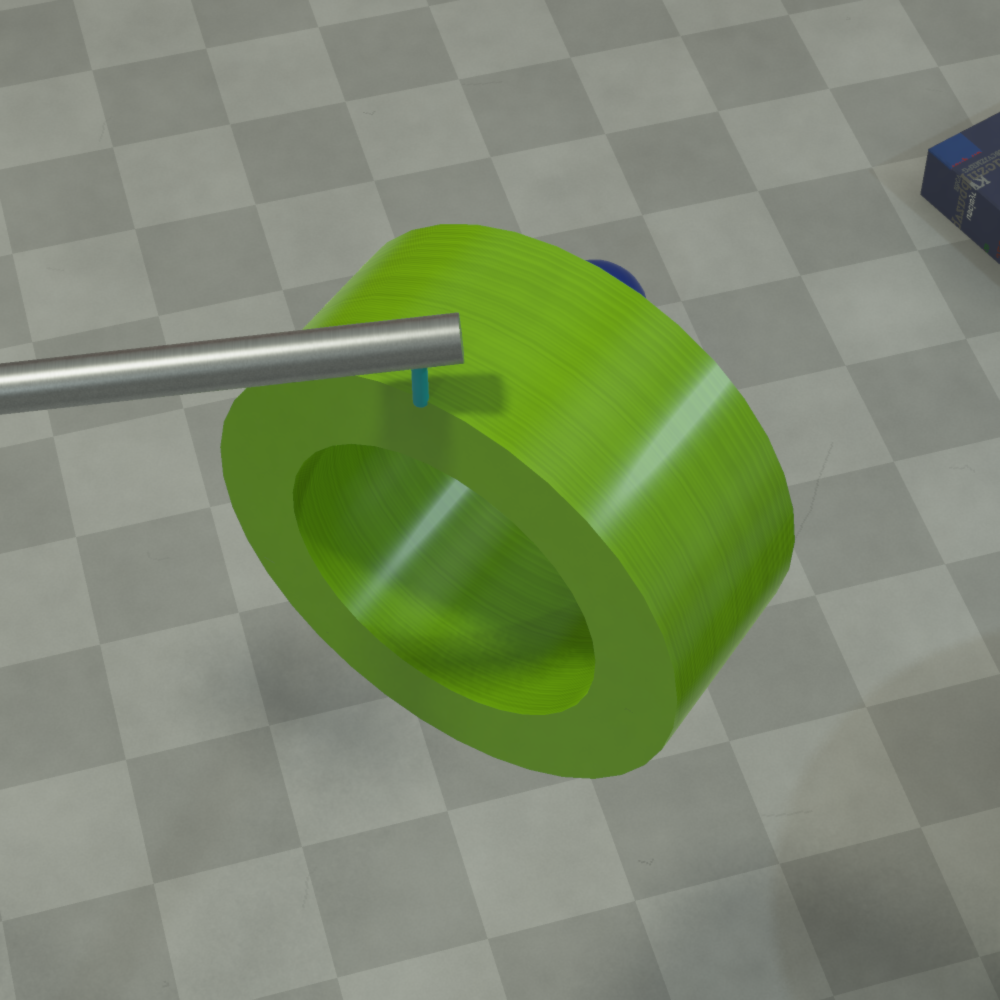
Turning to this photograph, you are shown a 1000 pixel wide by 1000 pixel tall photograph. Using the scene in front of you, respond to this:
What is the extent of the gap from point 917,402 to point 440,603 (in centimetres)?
44.5

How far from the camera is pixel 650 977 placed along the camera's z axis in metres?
0.799

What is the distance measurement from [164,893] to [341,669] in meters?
0.107

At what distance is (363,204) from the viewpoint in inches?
40.26

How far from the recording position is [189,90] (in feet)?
3.502

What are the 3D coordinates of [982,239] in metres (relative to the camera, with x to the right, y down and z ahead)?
(0.198, -0.107, 1.000)

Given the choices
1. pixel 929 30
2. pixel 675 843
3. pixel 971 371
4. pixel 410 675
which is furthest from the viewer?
pixel 929 30

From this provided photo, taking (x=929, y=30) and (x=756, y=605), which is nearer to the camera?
(x=756, y=605)

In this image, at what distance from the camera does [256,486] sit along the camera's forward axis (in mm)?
524

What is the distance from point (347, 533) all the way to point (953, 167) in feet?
1.723

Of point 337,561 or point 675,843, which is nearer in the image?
point 337,561

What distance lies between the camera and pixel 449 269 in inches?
19.28

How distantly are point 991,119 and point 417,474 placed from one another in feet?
1.746

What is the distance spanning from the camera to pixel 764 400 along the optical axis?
3.129 feet

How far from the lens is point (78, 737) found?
2.815 ft

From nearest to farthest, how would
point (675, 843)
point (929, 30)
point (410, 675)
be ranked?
point (410, 675) → point (675, 843) → point (929, 30)

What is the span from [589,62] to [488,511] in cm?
55.2

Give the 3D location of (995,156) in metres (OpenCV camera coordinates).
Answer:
(0.203, -0.140, 0.999)

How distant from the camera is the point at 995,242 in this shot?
39.10 inches

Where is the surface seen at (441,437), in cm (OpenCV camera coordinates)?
(-1.1, -1.2, 46.9)

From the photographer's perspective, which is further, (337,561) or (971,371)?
(971,371)

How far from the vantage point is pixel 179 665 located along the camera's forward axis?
0.877 metres

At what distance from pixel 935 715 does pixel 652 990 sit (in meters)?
0.149
